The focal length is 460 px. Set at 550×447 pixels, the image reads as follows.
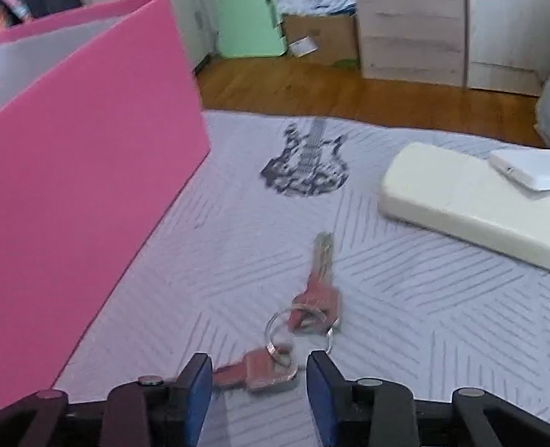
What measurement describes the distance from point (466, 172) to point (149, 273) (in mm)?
166

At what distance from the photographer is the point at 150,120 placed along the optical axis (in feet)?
0.743

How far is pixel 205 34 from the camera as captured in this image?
2.278 meters

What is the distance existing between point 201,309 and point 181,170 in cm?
9.4

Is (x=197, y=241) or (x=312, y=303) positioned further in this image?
(x=197, y=241)

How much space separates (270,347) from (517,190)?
13.9 centimetres

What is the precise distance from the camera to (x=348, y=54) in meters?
1.939

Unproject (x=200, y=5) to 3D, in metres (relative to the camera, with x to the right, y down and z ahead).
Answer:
(-0.378, -1.142, 2.199)

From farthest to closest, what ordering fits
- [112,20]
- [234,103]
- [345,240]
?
[234,103]
[112,20]
[345,240]

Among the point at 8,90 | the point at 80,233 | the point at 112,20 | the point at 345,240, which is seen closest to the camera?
the point at 80,233

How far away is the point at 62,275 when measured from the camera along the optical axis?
0.586 ft

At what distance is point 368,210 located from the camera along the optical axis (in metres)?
0.232

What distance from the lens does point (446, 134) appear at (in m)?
0.272

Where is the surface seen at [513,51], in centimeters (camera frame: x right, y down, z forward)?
(92.5, -68.5, 154.3)

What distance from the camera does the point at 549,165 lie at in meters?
0.213

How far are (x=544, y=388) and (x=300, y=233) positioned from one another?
0.134 metres

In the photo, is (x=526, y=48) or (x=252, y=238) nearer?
(x=252, y=238)

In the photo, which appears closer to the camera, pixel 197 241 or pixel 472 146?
pixel 197 241

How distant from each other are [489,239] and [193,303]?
137mm

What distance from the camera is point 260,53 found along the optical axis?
7.502 feet

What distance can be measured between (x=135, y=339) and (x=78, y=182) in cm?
7.3

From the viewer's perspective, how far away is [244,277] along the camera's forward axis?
21.2cm

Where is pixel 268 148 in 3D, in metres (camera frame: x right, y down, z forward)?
(-0.004, -0.047, 0.287)
